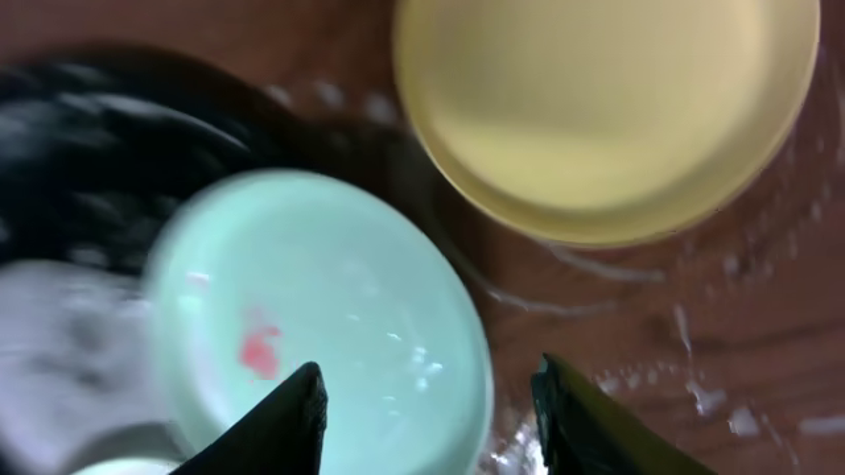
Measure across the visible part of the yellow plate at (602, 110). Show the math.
True size: about 18.3 cm
Edges: (413, 123), (791, 123)
Size in the image = 791 - 413 = 378 px
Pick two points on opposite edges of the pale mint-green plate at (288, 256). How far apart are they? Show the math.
True size: about 17.0 cm
Edges: (153, 323), (479, 323)
Size in the image = 479 - 153 = 326 px
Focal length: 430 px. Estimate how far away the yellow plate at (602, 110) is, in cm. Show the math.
Depth = focal length * true size / size in the image = 430 * 18.3 / 378 = 20.8 cm
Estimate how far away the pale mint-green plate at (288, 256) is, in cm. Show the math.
Depth = focal length * true size / size in the image = 430 * 17.0 / 326 = 22.4 cm
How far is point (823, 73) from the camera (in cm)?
20.2
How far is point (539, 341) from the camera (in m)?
0.228
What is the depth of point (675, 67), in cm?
20.7
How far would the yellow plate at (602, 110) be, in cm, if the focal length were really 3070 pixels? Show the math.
Depth = focal length * true size / size in the image = 3070 * 18.3 / 378 = 148.6 cm
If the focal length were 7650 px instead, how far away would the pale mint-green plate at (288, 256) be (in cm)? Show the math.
Depth = focal length * true size / size in the image = 7650 * 17.0 / 326 = 398.9 cm
